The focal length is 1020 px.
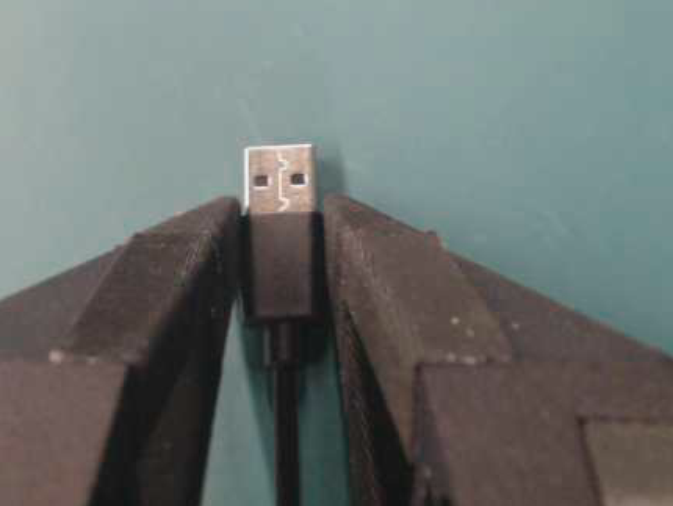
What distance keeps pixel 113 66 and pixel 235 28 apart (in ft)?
0.071

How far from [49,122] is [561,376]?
0.369 ft

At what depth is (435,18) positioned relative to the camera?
6.40 inches

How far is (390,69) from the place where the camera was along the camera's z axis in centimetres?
16.2

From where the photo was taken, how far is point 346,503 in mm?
157

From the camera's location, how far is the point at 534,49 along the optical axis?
0.158 m

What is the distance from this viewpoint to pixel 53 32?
17.3 centimetres

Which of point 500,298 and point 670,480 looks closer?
point 670,480

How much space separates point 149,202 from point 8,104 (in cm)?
3.2

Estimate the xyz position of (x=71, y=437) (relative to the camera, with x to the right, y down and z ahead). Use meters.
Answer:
(-0.019, 0.013, 0.074)

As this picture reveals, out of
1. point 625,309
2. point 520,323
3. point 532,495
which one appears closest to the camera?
point 532,495

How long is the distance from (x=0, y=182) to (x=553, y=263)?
9.1cm

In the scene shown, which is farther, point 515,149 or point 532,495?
point 515,149

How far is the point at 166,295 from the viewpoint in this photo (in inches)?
4.01

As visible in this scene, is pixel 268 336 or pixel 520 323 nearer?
pixel 520 323

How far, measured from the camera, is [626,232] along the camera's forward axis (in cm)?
15.0

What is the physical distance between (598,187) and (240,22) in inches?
2.51

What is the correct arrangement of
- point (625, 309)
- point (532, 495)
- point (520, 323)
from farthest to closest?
point (625, 309) → point (520, 323) → point (532, 495)

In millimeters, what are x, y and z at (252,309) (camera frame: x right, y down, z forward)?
(-13, 9, 160)

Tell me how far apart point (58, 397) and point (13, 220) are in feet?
0.313

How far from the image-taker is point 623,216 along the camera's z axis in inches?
5.94

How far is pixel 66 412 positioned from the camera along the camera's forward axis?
7.6 centimetres

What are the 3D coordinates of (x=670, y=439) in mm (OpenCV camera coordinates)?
(25, 14, 77)
